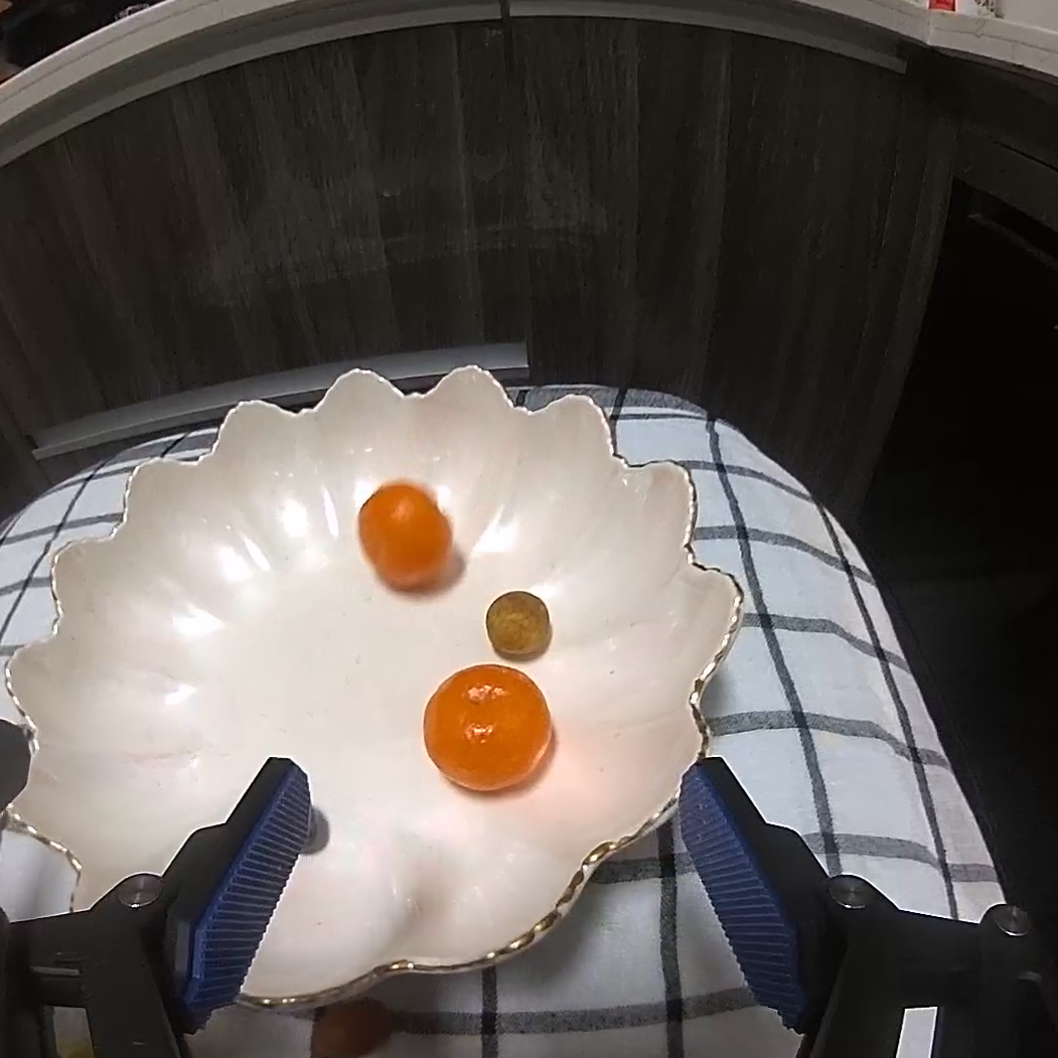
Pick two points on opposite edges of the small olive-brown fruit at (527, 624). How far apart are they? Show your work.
Actual span ~ 2.6 cm
Endpoints: (485, 632), (550, 621)
Span in the image = sqrt((550 - 485)**2 + (632 - 621)**2) = 66 px
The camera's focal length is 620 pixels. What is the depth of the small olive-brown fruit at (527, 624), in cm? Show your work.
Depth = focal length * actual span / span in the image = 620 * 2.6 / 66 = 24.4 cm
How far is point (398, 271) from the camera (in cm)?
48.9
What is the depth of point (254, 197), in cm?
41.9
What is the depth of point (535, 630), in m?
0.25
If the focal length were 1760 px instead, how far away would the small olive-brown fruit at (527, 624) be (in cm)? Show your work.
Depth = focal length * actual span / span in the image = 1760 * 2.6 / 66 = 69.3 cm
